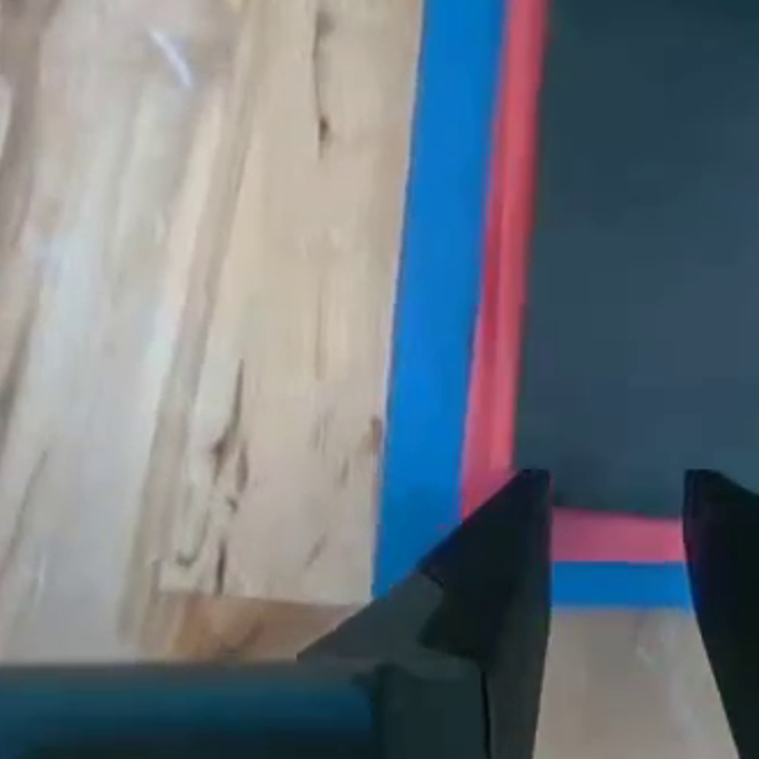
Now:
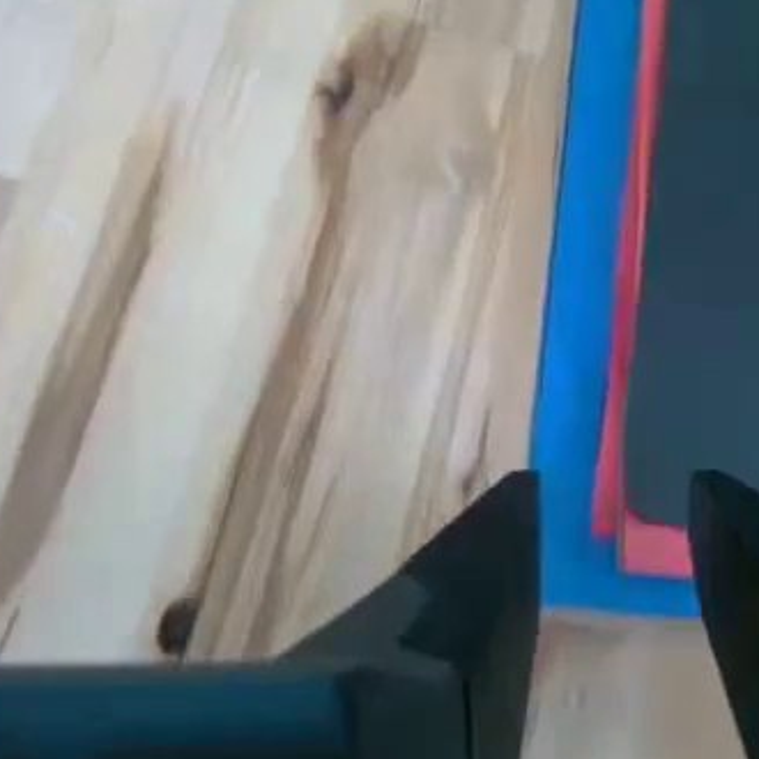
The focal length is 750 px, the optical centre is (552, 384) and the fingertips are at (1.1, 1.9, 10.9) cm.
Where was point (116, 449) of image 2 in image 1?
out of view
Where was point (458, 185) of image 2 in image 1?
[190, 78]
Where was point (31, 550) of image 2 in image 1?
out of view
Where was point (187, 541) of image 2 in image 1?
out of view
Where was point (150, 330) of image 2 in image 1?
out of view
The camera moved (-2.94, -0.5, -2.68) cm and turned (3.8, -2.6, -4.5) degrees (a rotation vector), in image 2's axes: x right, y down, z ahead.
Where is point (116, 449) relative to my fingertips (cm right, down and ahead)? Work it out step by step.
In image 1: out of view, so can't triangulate
Estimated depth ~ 12.8 cm
Right of the camera = (x - centre x) * depth / focal length = (116 - 552) * 12.8 / 750 = -7.4 cm
Down from the camera = (y - centre y) * depth / focal length = (449 - 384) * 12.8 / 750 = 1.1 cm
Offset = (right, down, depth) - fingertips = (-7.4, 1.1, 12.8) - (1.1, 1.9, 10.9) = (-8.5, -0.8, 1.9) cm
If I closed now, would that point be between the fingertips? no
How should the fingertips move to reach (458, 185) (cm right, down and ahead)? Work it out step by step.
In image 1: (190, 78)
Lens distortion: small
With the camera's turn undone = (190, 78) rotated by (-3.8, 2.6, 4.5) degrees = (261, 115)
Shift in x = 261 - 458 = -197 px
Pixels from centre = 261 - 552 = -291 px
Depth = (focal length * move right - pixels from centre * move ahead) / shift = (750 * (-2.94) - (-291) * (-2.68)) / (-197) = (-2205 - 779.88) / (-197) = -2984.88 / (-197) = 15.2 cm
Right of the camera = (x - centre x) * depth / focal length = (458 - 552) * 15.2 / 750 = -1.9 cm
Down from the camera = (y - centre y) * depth / focal length = (185 - 384) * 15.2 / 750 = -4.0 cm
Offset = (right, down, depth) - fingertips = (-1.9, -4.0, 15.2) - (1.1, 1.9, 10.9) = (-3.0, -5.9, 4.3) cm
If I closed now, would that point be between the fingertips? no
